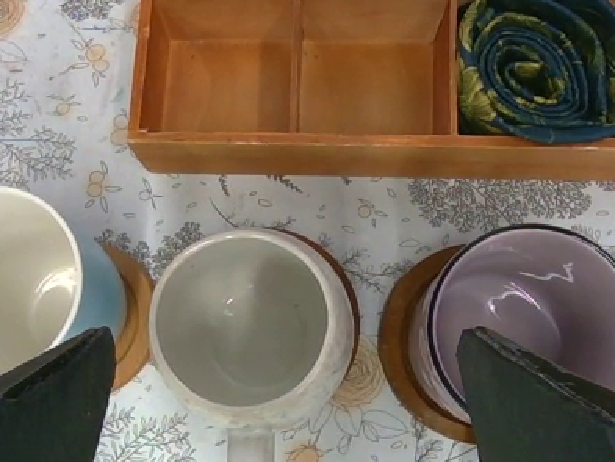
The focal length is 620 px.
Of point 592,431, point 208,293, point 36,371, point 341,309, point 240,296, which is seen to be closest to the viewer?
point 592,431

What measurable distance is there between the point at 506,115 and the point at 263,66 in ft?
0.488

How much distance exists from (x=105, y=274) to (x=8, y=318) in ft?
0.270

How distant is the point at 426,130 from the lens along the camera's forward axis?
0.369m

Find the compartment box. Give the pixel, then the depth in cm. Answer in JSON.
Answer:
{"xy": [252, 154], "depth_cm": 33.6}

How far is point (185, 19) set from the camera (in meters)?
0.367

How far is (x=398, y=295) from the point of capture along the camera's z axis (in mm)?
341

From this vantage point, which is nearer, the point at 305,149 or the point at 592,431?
the point at 592,431

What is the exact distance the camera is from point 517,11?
1.092 ft

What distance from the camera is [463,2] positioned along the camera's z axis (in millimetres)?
342

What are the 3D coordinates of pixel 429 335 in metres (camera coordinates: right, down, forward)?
(0.049, 0.043, 0.248)

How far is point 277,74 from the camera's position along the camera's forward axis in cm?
38.0

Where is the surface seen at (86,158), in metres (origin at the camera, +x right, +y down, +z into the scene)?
(-0.135, -0.044, 0.373)

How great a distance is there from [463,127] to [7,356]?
0.264 meters

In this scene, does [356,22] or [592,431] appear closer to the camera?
[592,431]

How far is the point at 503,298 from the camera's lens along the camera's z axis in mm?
332

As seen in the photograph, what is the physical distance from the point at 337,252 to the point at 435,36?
14.3cm

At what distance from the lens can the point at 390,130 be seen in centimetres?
36.9
